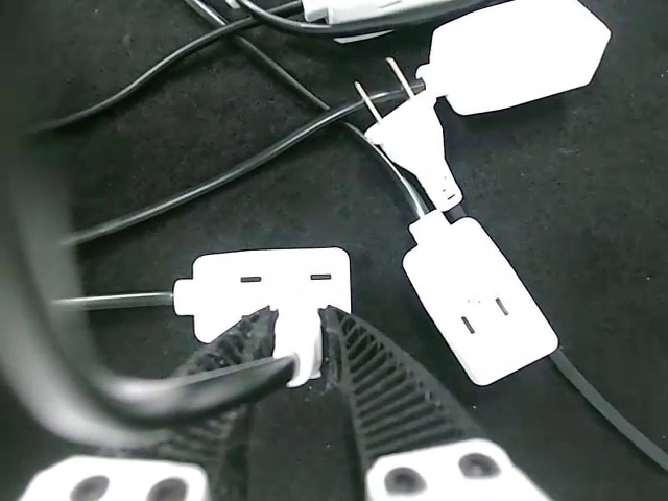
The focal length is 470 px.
Operator: What is the true 3D distance from the surface at (227, 433) to the loose plug at pixel (412, 136) in inches? Leave out the unit.
Robot: 4
Operator: Depth of the loose plug at pixel (412, 136) from the viewer in inches? Leave out the unit.
Robot: 6
Operator: Give me the range from the camera to the surface at (440, 93). (Unit: inches) Leave out the unit.
Robot: 6
